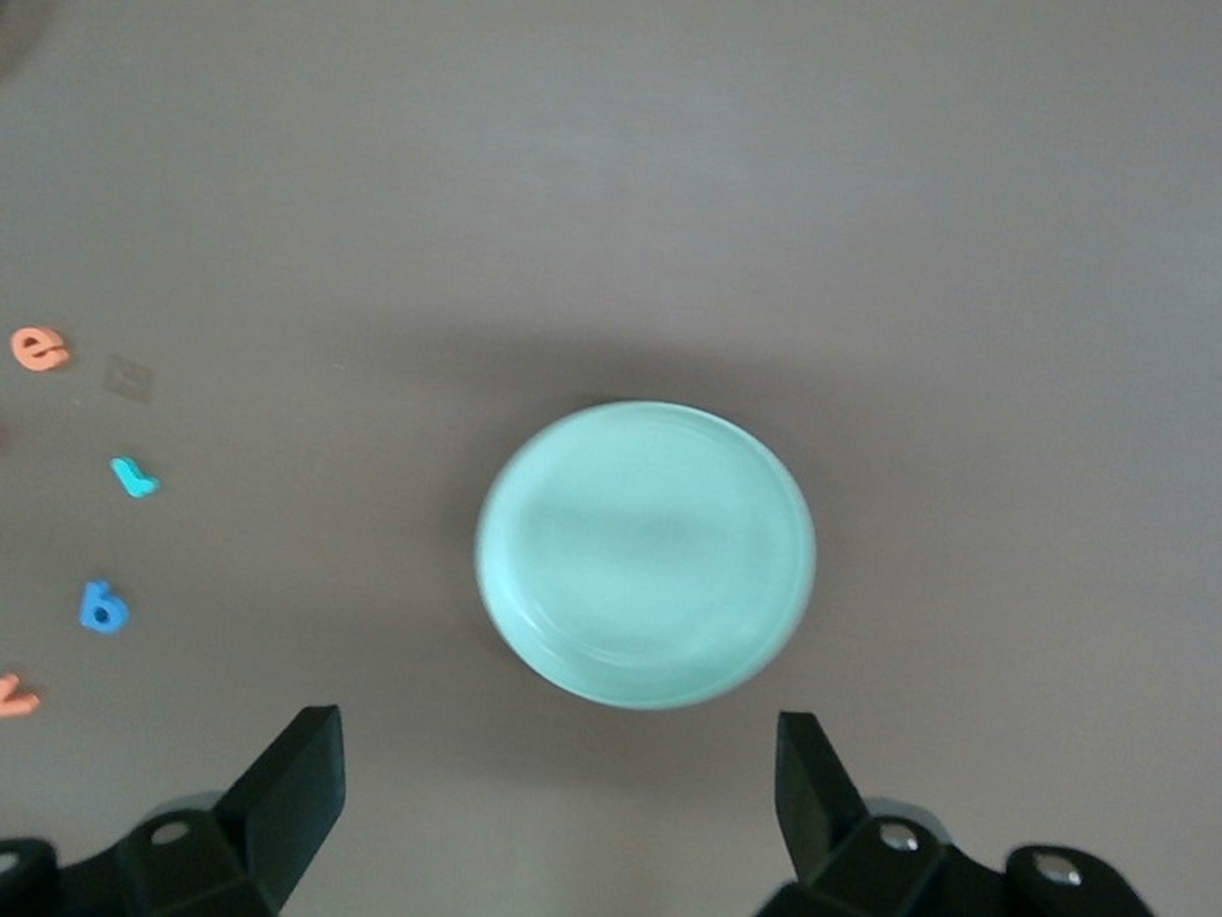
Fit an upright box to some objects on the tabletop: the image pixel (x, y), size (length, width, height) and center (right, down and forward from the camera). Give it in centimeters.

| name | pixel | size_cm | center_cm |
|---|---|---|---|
| turquoise plate | [634, 554] | [19.6, 19.2, 2.2] | [2.2, 6.2, 45.5] |

